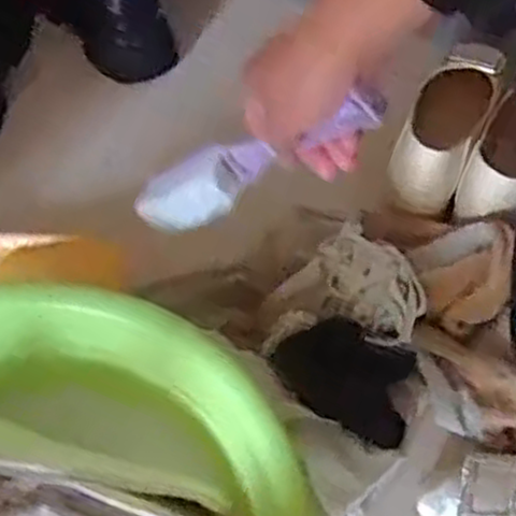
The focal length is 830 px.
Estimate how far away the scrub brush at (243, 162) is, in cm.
54.2
